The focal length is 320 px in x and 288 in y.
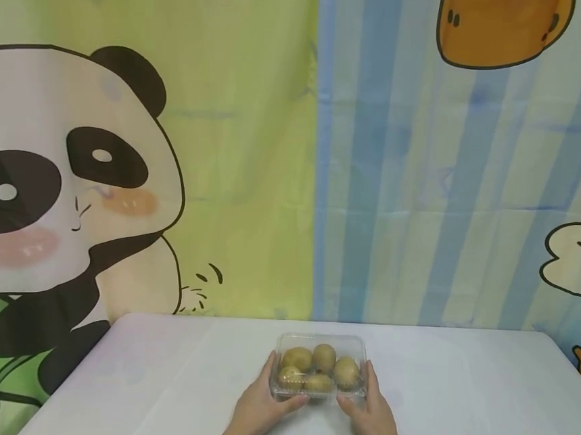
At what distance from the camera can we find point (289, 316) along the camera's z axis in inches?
29.56

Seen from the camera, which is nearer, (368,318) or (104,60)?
(104,60)

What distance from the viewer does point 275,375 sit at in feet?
1.837

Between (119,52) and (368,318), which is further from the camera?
(368,318)

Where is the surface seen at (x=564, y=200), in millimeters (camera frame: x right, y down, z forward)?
(523, -35, 558)

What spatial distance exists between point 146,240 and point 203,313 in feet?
0.762

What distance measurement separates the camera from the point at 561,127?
1.647 feet

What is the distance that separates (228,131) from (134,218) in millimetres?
282

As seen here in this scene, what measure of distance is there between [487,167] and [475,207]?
0.282 feet

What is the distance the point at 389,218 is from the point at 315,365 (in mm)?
336

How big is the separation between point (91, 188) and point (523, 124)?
79.5 centimetres

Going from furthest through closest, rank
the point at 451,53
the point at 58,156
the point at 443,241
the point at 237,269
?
the point at 237,269, the point at 443,241, the point at 58,156, the point at 451,53

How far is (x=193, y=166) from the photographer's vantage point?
59.0 centimetres

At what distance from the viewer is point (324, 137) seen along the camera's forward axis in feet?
1.741

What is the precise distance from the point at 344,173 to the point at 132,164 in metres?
0.391

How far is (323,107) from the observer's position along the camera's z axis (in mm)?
509

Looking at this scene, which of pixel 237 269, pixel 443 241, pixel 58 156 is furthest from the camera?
pixel 237 269

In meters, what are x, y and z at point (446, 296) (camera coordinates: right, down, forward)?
(0.349, 0.196, 0.675)

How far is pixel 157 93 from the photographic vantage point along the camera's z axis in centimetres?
54.1

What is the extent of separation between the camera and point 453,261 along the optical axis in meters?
0.627

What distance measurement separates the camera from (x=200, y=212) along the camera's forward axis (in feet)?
2.080

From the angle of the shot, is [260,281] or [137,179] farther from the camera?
[260,281]

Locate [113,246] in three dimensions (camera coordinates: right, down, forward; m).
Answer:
(-0.357, 0.066, 0.683)
